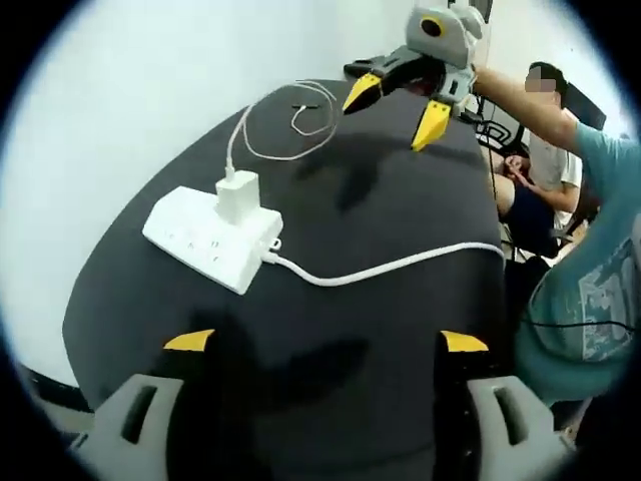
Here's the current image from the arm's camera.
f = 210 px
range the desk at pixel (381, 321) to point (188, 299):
8.5 inches
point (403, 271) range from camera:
8.8 inches
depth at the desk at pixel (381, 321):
7.6 inches
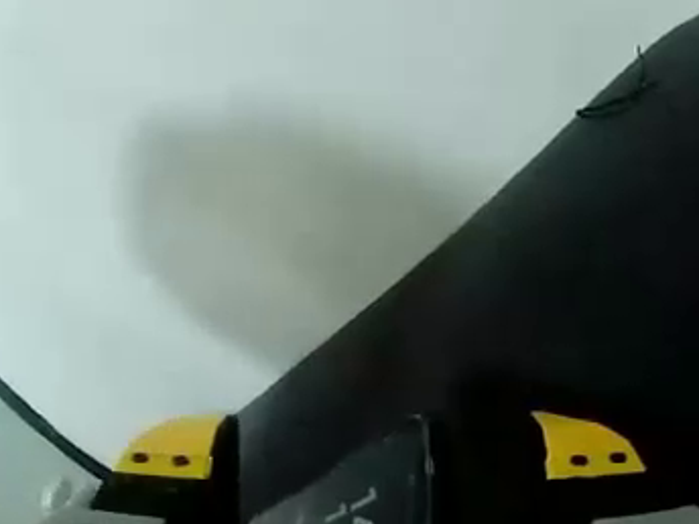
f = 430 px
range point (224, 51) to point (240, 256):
6.5 inches
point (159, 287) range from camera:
15.8 inches
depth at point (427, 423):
5.4 inches
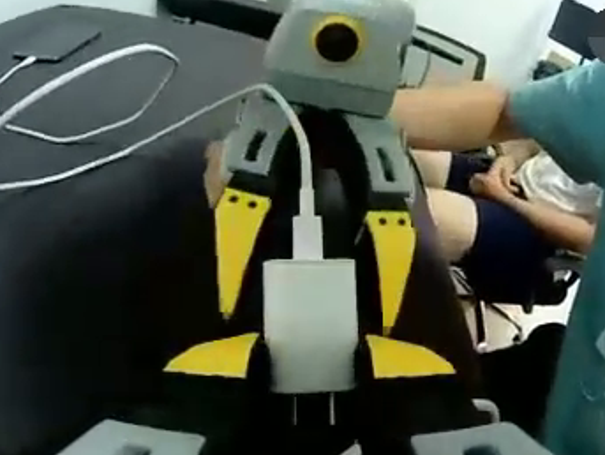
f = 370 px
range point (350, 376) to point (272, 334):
1.1 inches
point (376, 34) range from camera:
6.9 inches
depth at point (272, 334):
4.5 inches
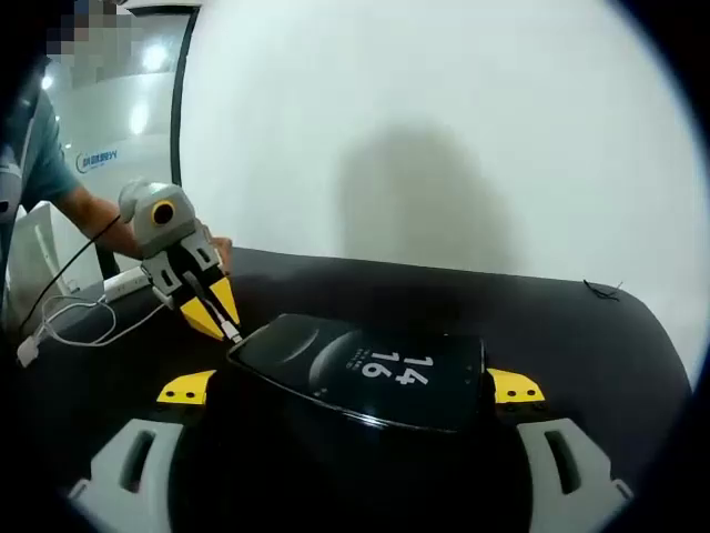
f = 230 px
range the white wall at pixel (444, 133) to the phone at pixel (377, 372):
10.1 inches
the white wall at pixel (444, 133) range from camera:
8.9 inches
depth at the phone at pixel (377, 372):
4.3 inches
